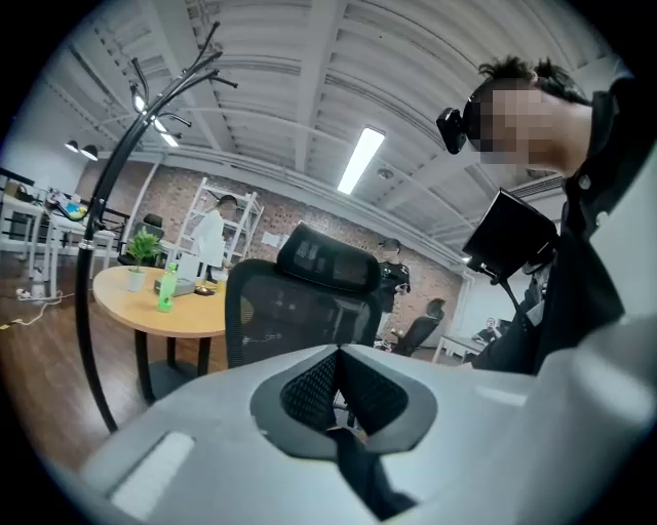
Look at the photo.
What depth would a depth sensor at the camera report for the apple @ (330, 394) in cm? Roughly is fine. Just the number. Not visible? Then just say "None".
None
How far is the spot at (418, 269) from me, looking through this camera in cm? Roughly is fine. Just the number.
341
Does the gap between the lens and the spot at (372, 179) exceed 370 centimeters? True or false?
False
